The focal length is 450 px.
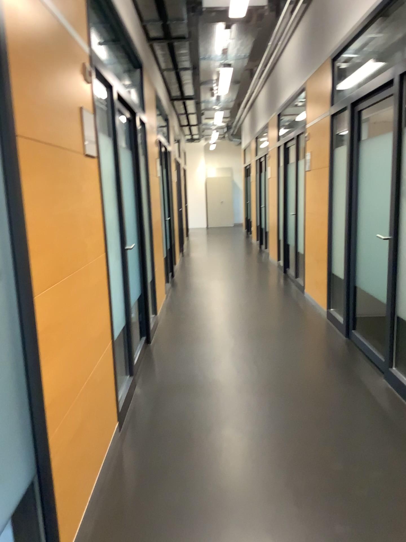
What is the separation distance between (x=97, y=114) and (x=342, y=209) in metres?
2.69

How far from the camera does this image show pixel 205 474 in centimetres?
223

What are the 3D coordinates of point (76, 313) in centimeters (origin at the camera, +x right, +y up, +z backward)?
(-54, -19, -190)

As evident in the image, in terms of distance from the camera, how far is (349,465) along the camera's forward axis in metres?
2.25

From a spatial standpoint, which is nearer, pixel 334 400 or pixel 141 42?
pixel 334 400

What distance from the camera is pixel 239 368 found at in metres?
3.53

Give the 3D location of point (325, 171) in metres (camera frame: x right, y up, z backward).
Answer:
(1.24, 1.00, -4.58)

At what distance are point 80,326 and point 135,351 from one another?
1.89 meters

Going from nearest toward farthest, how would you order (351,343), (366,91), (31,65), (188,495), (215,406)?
(31,65), (188,495), (215,406), (366,91), (351,343)

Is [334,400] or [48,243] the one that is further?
[334,400]

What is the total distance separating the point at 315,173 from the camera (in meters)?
4.83

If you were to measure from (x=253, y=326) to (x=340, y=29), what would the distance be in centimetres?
281

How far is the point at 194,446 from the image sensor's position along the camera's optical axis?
97.6 inches

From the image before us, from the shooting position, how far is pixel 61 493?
64.7 inches

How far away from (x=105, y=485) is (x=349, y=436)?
1.33 meters

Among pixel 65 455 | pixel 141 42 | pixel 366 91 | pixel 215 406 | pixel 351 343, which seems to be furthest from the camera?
pixel 141 42

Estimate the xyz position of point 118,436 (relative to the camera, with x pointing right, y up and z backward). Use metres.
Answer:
(-0.50, -0.97, -2.61)

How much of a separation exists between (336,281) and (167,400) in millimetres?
2390

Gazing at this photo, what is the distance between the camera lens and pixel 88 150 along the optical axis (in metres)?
2.19

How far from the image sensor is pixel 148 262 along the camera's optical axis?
14.6 feet

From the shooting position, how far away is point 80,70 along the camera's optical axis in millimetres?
2107

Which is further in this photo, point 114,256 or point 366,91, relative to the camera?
point 366,91

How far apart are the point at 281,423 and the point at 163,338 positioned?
186cm
